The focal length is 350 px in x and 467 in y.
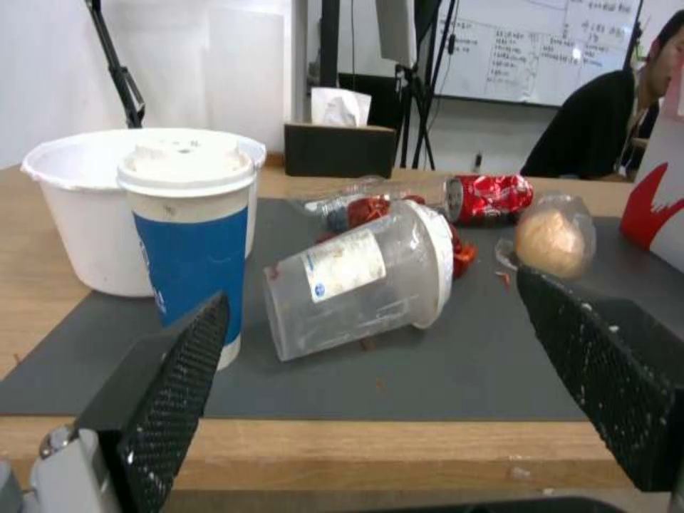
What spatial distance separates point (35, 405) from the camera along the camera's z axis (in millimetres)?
228

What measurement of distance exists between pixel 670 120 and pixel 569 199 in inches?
8.27

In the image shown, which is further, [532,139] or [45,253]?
[532,139]

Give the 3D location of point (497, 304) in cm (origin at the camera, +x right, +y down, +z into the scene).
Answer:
(16.6, 3.5, 36.4)

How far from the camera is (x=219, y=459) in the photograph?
210 millimetres

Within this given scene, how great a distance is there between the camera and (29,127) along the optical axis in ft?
2.402

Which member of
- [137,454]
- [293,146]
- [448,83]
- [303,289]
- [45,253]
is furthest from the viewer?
[448,83]

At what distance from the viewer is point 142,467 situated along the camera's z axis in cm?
7.1

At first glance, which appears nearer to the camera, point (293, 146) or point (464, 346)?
point (464, 346)

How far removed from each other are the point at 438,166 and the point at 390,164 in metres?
2.217

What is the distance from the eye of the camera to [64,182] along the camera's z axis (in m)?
0.274

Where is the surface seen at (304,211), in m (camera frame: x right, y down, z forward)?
(-0.054, -0.056, 0.527)

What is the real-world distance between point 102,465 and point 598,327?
0.110 m

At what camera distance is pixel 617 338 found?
0.253 ft

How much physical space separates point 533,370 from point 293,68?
2.107ft

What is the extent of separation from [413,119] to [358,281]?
2.375 metres

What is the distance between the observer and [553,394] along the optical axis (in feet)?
0.880

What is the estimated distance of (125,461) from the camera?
0.219 feet

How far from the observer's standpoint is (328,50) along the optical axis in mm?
871

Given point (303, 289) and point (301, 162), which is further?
point (301, 162)

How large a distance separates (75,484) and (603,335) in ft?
0.368

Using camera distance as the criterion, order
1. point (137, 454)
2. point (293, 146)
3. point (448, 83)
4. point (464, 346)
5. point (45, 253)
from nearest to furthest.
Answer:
point (137, 454)
point (464, 346)
point (45, 253)
point (293, 146)
point (448, 83)

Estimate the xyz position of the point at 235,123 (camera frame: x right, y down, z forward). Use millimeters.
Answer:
(-224, -218, 736)
